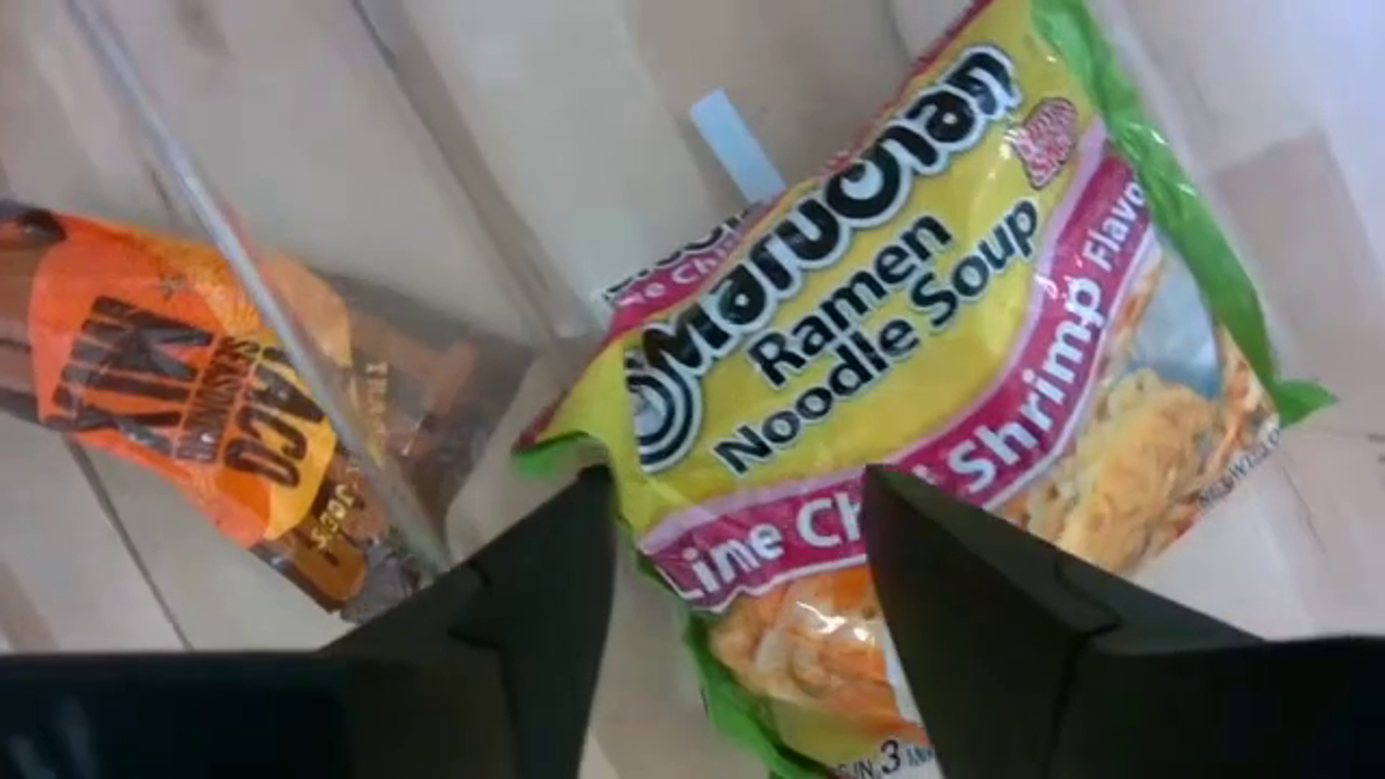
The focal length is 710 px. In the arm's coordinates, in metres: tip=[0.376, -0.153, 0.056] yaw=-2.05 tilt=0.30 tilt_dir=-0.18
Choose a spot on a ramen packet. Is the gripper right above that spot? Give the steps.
Ramen packet: pixel (909, 412)
Going straight down, the gripper lands at: (756, 491)
Gap right in the image ~ 0.025 m
Gap up in the image ~ 0.014 m
Image right, in the arm's axes = (cos(yaw), sin(yaw)) = (cos(-2.05), sin(-2.05)) = (-0.461, -0.887)
Image up, in the arm's axes = (-sin(yaw), cos(yaw)) = (0.887, -0.461)
Move = gap right * image right + gap up * image up = 0.025 * (-0.461, -0.887) + 0.014 * (0.887, -0.461) = (0.001, -0.029) m
Goal = tip + move = (0.376, -0.153) + (0.001, -0.029) = (0.377, -0.182) m
Distance to move = sqrt(0.001**2 + (-0.029)**2) = 0.029 m
Lined up (within 0.02 m)? 0.029 >= 0.02, so no
